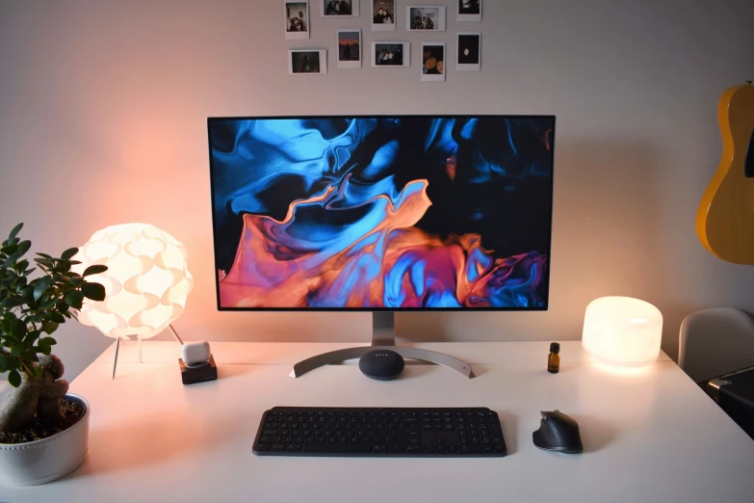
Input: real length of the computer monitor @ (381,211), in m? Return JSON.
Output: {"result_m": 0.629}
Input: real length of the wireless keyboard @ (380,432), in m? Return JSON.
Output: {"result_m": 0.404}
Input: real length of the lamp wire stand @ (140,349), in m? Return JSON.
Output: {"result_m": 0.135}
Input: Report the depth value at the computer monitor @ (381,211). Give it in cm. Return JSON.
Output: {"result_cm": 140.6}
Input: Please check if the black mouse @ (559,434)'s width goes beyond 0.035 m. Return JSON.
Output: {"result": true}
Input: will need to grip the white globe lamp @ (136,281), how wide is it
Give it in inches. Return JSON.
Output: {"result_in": 8.5}
